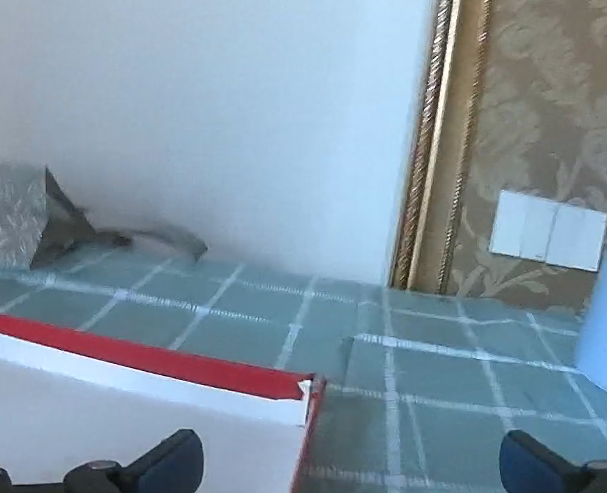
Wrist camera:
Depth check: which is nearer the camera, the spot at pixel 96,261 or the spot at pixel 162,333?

the spot at pixel 162,333

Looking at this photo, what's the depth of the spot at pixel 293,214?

81.5cm

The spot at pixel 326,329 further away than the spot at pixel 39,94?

no

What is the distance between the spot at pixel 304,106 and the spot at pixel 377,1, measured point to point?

20.2cm

